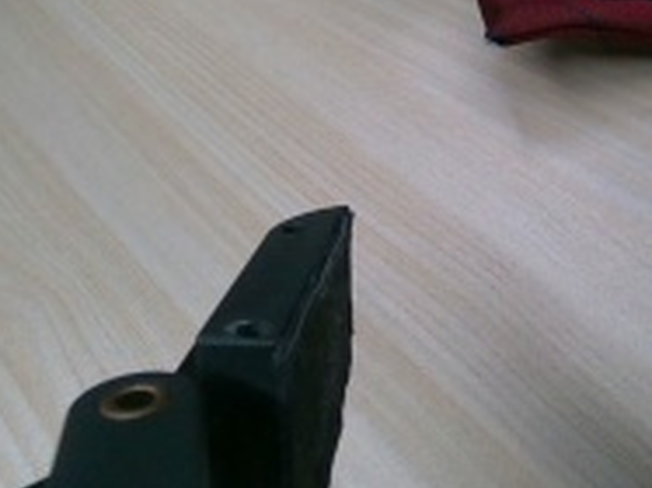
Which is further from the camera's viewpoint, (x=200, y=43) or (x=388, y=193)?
(x=200, y=43)

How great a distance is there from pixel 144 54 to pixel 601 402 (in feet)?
0.560

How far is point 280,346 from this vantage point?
2.81 inches

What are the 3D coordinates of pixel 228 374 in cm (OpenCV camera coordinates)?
(-0.9, 1.2, 7.2)

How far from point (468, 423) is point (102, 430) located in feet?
0.316

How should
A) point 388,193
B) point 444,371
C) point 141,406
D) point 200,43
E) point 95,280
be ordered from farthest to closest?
1. point 200,43
2. point 95,280
3. point 388,193
4. point 444,371
5. point 141,406

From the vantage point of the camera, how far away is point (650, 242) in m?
0.151

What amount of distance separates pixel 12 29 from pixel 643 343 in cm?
23.0

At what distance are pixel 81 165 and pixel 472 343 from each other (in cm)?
12.8

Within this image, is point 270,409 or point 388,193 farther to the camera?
point 388,193

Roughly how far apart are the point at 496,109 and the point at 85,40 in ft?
0.464

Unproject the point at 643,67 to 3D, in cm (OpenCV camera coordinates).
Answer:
(7.6, -4.2, 17.0)

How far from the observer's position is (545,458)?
14.0 cm

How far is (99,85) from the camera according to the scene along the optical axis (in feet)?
0.788

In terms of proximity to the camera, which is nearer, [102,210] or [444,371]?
[444,371]

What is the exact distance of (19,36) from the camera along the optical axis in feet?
0.878

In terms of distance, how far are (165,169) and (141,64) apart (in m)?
0.044

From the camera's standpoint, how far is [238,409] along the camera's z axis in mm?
73

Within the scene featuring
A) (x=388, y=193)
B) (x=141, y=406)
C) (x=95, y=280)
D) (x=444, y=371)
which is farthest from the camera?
(x=95, y=280)

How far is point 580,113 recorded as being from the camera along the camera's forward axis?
0.171 metres

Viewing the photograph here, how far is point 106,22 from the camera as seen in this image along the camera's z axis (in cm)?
25.4

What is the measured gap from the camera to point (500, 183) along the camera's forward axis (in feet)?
0.562

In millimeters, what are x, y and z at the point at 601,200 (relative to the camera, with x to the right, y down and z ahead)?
(60, -9, 160)
